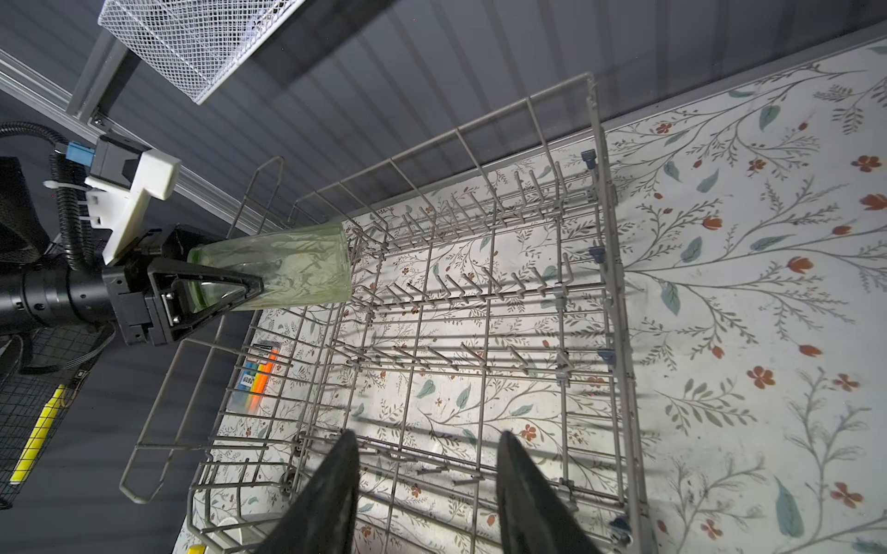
Right now, the rack at <432, 328> is 39.3 centimetres from the gripper tips.
